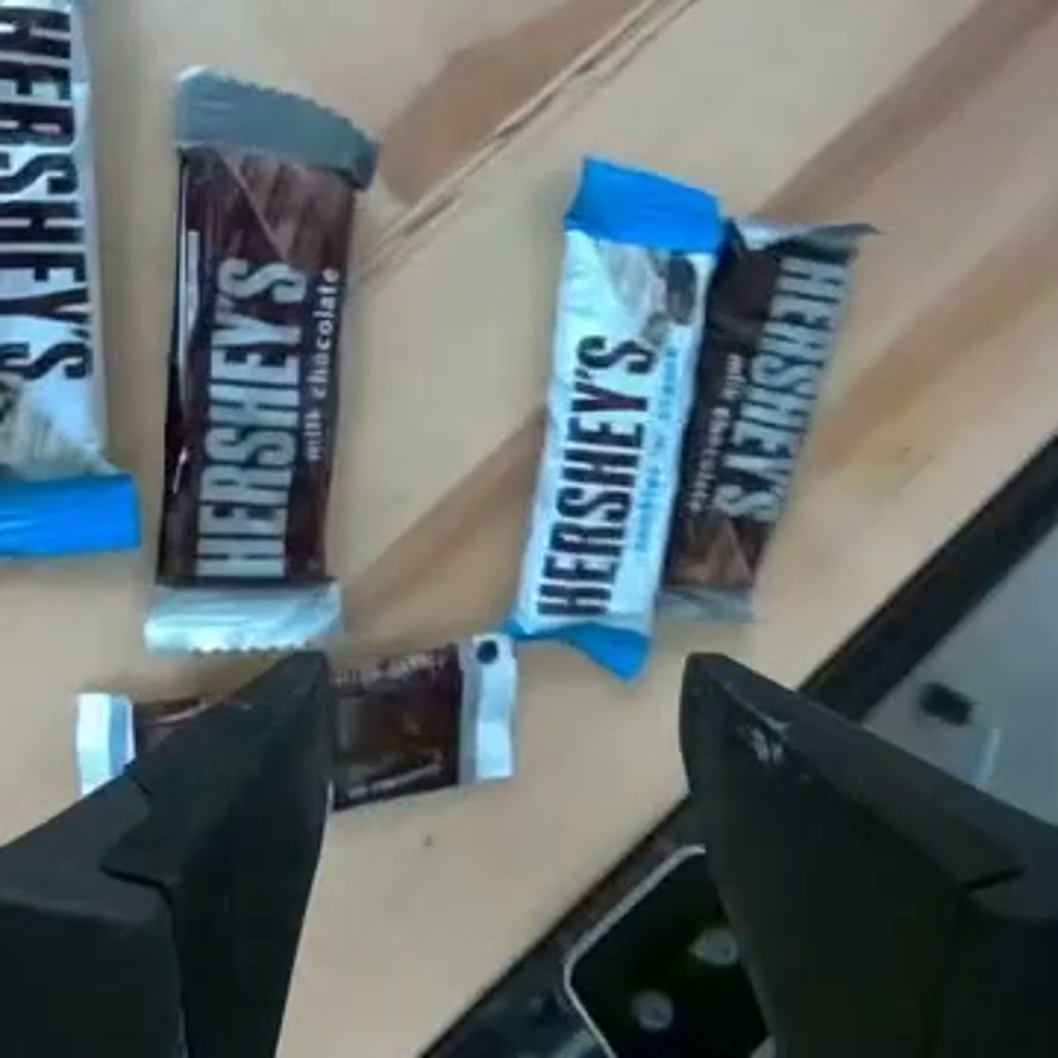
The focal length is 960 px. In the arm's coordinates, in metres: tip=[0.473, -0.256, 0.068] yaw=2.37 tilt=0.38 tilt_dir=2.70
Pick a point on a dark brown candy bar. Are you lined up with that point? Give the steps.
Dark brown candy bar: at (786, 265)
Spot straight below the gripper: (351, 560)
Gap right in the image ≈ 0.088 m
Gap up in the image ≈ 0.053 m
Image right, in the arm's axes = (cos(yaw), sin(yaw)) = (cos(2.37), sin(2.37)) = (-0.717, 0.697)
Image up, in the arm's axes = (-sin(yaw), cos(yaw)) = (-0.697, -0.717)
Move = gap right × image right + gap up × image up = 0.088 × (-0.717, 0.697) + 0.053 × (-0.697, -0.717) = (-0.100, 0.023) m
Target = tip + move = (0.473, -0.256) + (-0.100, 0.023) = (0.373, -0.233) m
Length of the move = √((-0.100)² + 0.023²) = 0.103 m
Lined up (within 0.02 m)? 0.103 ≥ 0.02, so no
